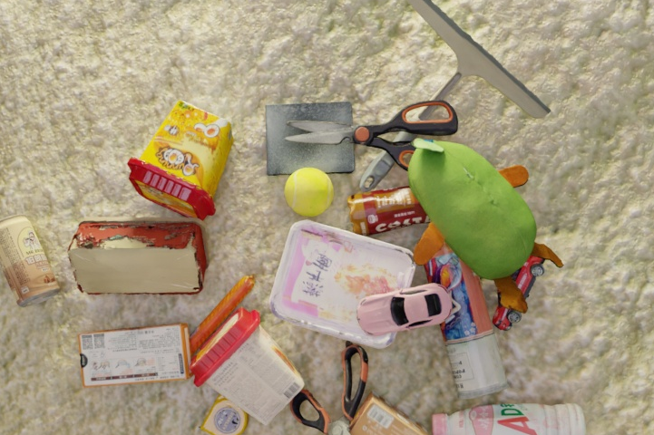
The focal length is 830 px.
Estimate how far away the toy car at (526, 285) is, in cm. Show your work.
Edge pixels: (536, 256), (499, 330)
Actual span across the line of sight ≈ 11.0 cm
Apparent span = √((536 - 499)² + (330 - 256)²) = 83 px
Depth = focal length · actual span / apparent span = 830 · 11.0 / 83 = 110.0 cm
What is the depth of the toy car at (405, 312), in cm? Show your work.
Edge pixels: (357, 319), (453, 300)
Actual span across the line of sight ≈ 12.5 cm
Apparent span = √((453 - 357)² + (319 - 300)²) = 98 px
Depth = focal length · actual span / apparent span = 830 · 12.5 / 98 = 105.9 cm
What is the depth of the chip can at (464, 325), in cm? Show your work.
Edge pixels: (445, 246), (485, 395)
Actual span across the line of sight ≈ 20.4 cm
Apparent span = √((485 - 445)² + (395 - 246)²) = 154 px
Depth = focal length · actual span / apparent span = 830 · 20.4 / 154 = 109.9 cm
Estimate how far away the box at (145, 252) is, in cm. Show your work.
Edge pixels: (68, 257), (207, 257)
Actual span across the line of sight ≈ 18.2 cm
Apparent span = 207 - 68 = 139 px
Depth = focal length · actual span / apparent span = 830 · 18.2 / 139 = 108.7 cm
